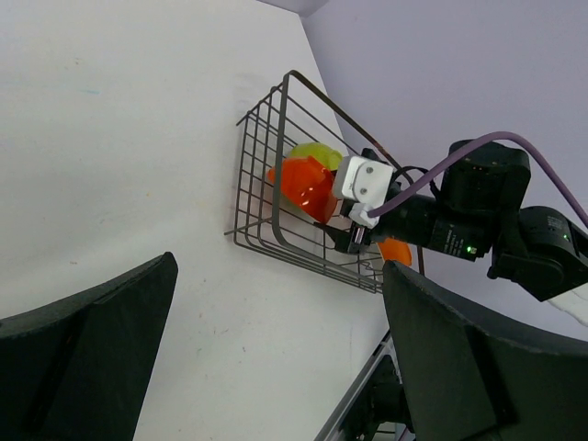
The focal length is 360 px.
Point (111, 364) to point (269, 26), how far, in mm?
Around 699 millimetres, point to point.

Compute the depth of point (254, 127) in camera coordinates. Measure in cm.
It's 56 centimetres away.

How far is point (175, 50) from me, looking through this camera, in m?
I'd say 0.48 metres.

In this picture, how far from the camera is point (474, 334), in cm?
I'd estimate 7 centimetres.

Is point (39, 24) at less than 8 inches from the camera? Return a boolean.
false

